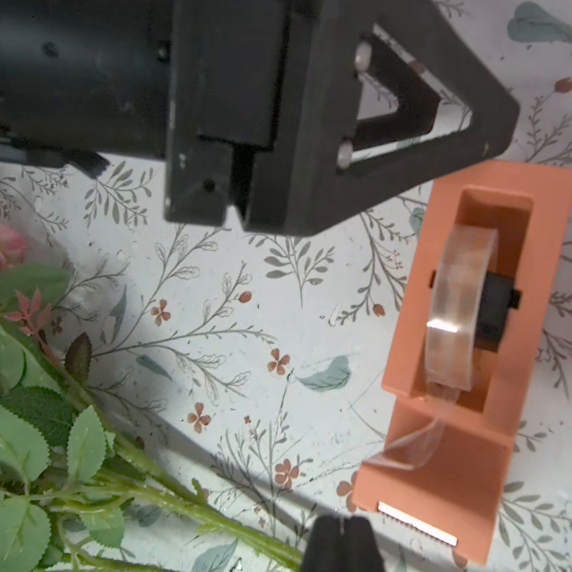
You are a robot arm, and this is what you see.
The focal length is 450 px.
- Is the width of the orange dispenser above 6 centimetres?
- No.
